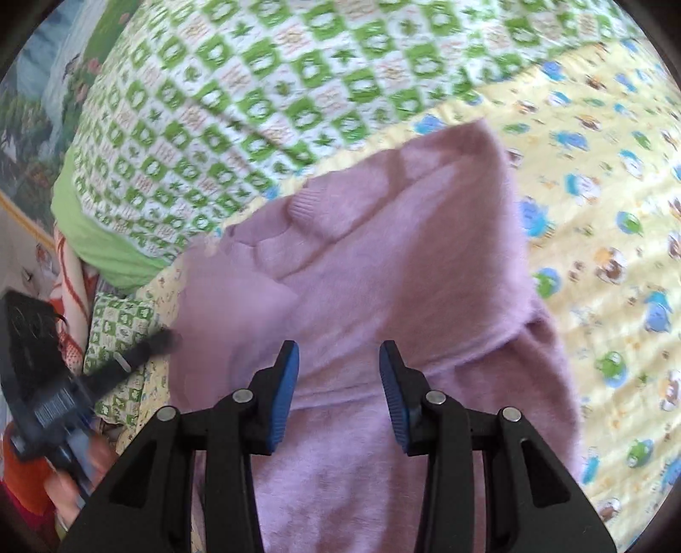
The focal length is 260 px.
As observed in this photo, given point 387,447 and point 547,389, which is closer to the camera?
point 547,389

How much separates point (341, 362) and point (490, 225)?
0.565 feet

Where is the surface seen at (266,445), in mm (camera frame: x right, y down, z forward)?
(-21, 49, 64)

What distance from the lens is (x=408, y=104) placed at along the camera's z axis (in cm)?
26.3

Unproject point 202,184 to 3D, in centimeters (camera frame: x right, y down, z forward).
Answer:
(-22.2, -15.8, 36.7)

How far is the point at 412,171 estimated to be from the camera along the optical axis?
232 millimetres

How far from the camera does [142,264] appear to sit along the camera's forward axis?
51.9 centimetres

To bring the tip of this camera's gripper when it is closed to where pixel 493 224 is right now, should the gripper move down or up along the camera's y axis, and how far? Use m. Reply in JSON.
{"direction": "up", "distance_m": 0.077}

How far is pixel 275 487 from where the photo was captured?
203mm

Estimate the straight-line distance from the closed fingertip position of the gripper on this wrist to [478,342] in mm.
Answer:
90

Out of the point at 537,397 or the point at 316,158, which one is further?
the point at 316,158

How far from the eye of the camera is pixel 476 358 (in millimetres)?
164

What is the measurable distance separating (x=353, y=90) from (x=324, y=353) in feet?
0.98

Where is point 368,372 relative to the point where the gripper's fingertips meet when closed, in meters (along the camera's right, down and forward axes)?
(0.025, 0.043, 0.085)

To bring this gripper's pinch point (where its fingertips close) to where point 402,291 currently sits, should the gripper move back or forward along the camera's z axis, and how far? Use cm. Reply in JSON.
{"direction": "forward", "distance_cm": 8.9}

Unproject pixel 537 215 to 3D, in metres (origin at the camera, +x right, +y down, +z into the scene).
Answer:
(0.163, -0.053, 0.162)

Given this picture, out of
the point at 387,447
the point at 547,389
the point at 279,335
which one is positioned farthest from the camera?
the point at 279,335

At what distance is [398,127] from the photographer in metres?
0.28

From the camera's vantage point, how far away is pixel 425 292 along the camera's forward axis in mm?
201

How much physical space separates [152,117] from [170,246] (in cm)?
30.5

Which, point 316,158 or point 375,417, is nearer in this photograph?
point 375,417

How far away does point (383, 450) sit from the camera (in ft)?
0.58

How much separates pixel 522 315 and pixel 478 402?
0.07 m

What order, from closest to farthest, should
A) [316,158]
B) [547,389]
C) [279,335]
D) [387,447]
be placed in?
[547,389], [387,447], [279,335], [316,158]

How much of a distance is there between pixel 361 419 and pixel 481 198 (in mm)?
206

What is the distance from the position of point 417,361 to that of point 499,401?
68 mm

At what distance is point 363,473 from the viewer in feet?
0.57
